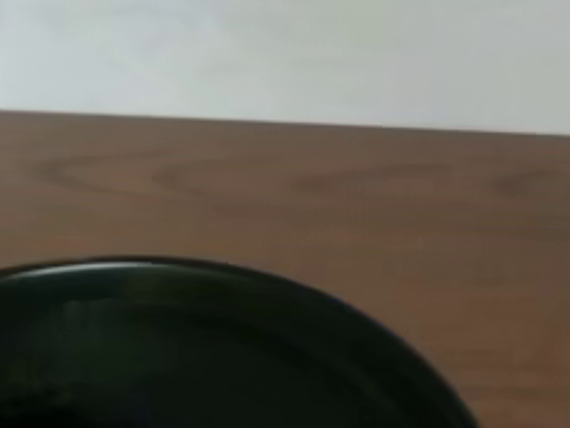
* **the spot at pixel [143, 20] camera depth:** 623 millimeters
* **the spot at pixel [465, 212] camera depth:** 507 millimeters
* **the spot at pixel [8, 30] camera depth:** 660 millimeters
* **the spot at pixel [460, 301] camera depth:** 420 millimeters
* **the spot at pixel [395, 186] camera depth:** 544 millimeters
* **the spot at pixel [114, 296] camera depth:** 418 millimeters
